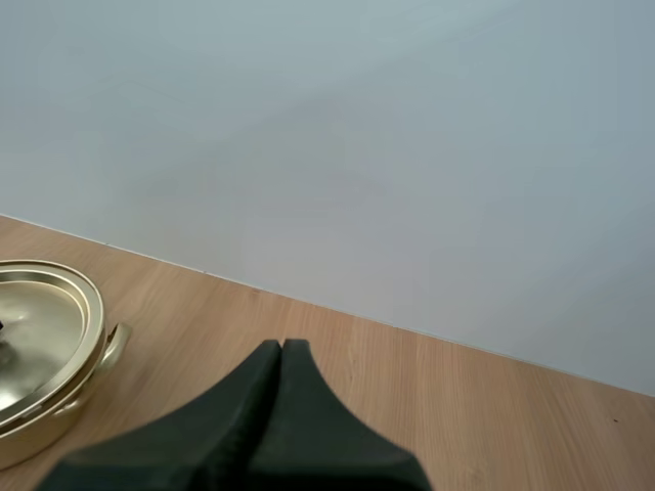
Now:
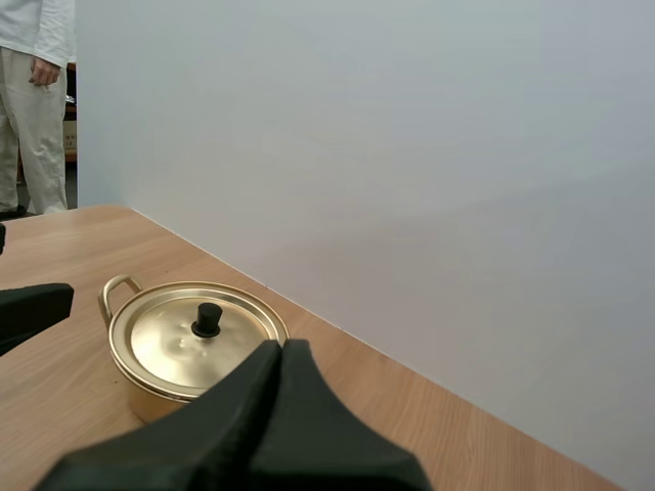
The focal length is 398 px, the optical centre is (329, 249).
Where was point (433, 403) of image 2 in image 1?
[311, 328]
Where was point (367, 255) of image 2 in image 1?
[202, 186]
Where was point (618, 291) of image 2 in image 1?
[467, 174]
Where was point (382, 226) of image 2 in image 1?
[206, 149]
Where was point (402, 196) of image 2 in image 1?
[217, 108]
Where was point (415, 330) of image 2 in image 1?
[278, 257]
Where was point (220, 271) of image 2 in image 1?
[42, 240]
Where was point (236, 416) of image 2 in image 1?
on the gripper
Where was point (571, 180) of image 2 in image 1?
[398, 53]
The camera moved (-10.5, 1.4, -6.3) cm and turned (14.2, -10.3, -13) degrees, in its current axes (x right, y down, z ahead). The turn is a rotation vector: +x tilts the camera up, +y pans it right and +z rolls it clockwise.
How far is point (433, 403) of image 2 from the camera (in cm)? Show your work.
Match in image 1: (311, 328)
Lens distortion: small
Corrected for the turn = (311, 328) rotated by (-14.2, 10.3, 13) degrees = (353, 440)
Shift in x = 353 - 433 = -80 px
Pixels from centre = 353 - 329 = 24 px
Depth = (focal length × move right - pixels from centre × move ahead) / shift = (398 × (-10.5) - 24 × (-6.3)) / (-80) = (-4179 - (-151.2)) / (-80) = -4027.8 / (-80) = 50.3 cm
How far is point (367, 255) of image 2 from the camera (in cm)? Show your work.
Match in image 1: (202, 186)
Lens distortion: small
Corrected for the turn = (202, 186) rotated by (-14.2, 10.3, 13) degrees = (284, 267)
Shift in x = 284 - 367 = -83 px
Pixels from centre = 284 - 329 = -45 px
Depth = (focal length × move right - pixels from centre × move ahead) / shift = (398 × (-10.5) - (-45) × (-6.3)) / (-83) = (-4179 - 283.5) / (-83) = -4462.5 / (-83) = 53.8 cm
